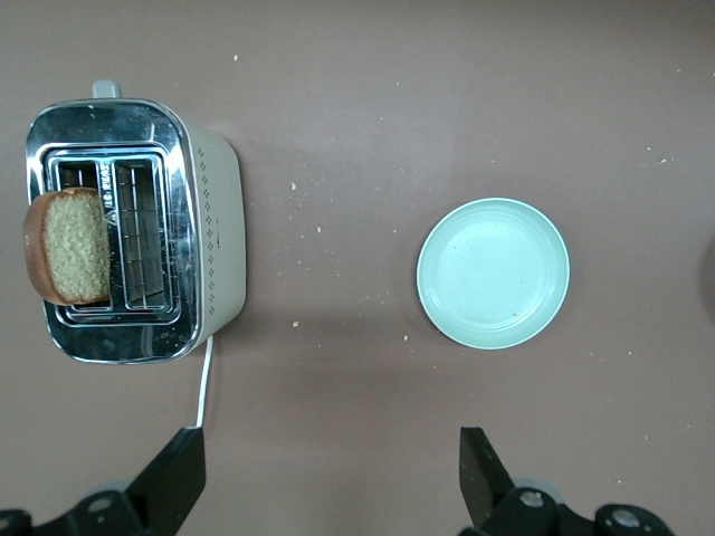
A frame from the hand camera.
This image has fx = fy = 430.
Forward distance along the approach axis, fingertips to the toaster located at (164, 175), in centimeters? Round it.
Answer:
24
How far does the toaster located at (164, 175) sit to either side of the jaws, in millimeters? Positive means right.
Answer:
-167
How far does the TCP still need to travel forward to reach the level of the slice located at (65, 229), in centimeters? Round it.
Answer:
22
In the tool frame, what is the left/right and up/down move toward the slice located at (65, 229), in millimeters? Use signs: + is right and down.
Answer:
-246, -81
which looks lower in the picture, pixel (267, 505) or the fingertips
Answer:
pixel (267, 505)
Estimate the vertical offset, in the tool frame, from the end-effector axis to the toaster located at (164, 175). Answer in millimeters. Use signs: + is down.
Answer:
-129
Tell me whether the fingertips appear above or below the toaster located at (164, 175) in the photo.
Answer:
below
